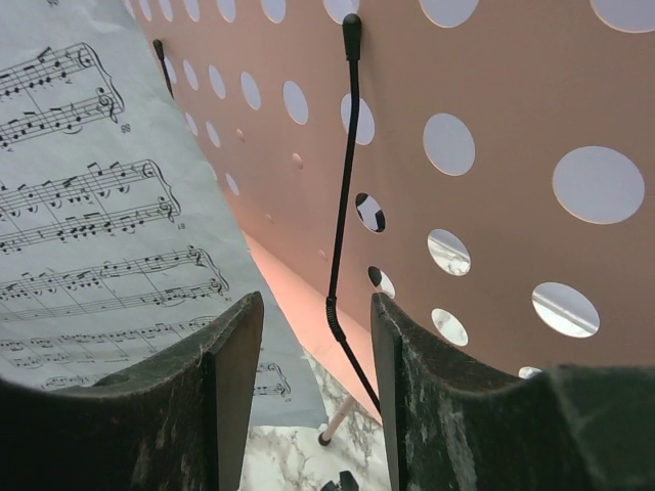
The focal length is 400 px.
Given the point at (57, 67) and the point at (605, 38), return the one farther from the camera.
Answer:
the point at (57, 67)
Estimate depth: the point at (226, 375).
Answer:
approximately 3.9 inches
Depth estimate for the point at (88, 24), please.
Answer:
approximately 4.7 inches
Range to the point at (447, 351)?
Answer:
approximately 3.5 inches
What distance separates the point at (447, 351) from the point at (57, 67)?
Answer:
approximately 5.7 inches
what's the real distance the point at (88, 24) to the point at (96, 434)
Answer:
approximately 4.8 inches
